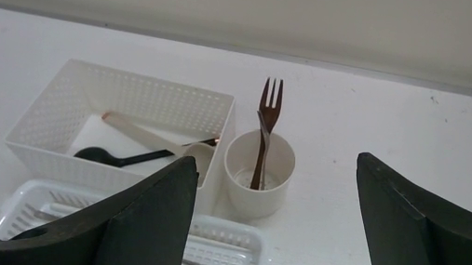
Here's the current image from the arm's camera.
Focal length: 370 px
distance, fingertips to the fork at <270, 112> - 10.0 inches
fingertip approach offset of the spoon at <98, 154> - 6.3 inches
the spoon at <98, 154> side-to-side offset from the jaws - 8.6 inches left
left or right from the gripper to the cup at <251, 205> - Left
jaw tips to the cup at <251, 205> forward along the gripper's pointing direction - 3.9 inches
